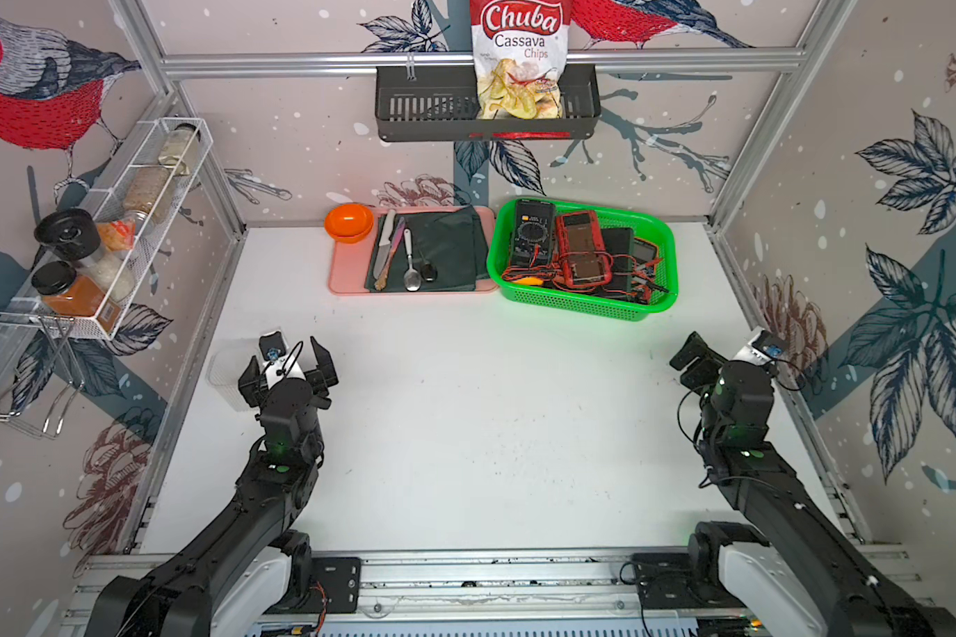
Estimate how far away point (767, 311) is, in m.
1.102
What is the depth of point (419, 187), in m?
1.225
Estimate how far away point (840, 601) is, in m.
0.429
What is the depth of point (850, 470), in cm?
87.9
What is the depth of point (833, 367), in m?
0.911
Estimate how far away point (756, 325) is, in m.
1.081
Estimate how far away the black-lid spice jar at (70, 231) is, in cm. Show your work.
Actual size ≈ 7.9 cm
Edges: (46, 213), (94, 249)
Apparent size = sqrt((94 - 46)^2 + (249 - 213)^2) = 60 px
Focal length ≈ 510 px
Depth = focal length * actual size / apparent size = 510 * 7.9 / 60 = 67.2 cm
